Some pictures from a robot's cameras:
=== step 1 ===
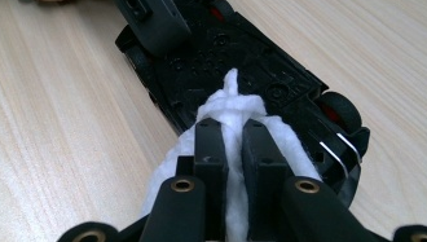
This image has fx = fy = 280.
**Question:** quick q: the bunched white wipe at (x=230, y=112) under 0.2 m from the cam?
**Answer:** Yes.

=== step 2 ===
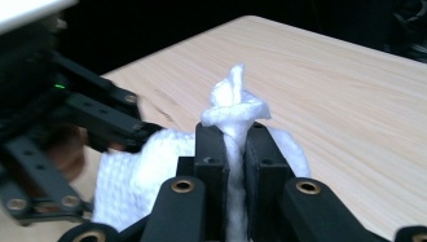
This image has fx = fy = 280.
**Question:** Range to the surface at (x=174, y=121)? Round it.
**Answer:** 0.37 m.

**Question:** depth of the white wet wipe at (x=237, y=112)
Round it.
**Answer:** 0.09 m.

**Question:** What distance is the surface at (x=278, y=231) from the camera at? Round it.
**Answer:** 0.07 m.

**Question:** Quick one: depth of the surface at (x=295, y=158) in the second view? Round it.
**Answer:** 0.10 m.

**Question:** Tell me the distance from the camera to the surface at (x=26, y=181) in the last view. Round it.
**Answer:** 0.14 m.

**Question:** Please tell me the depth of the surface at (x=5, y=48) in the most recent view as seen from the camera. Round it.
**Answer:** 0.12 m.

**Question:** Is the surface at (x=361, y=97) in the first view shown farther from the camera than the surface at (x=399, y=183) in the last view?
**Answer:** No.

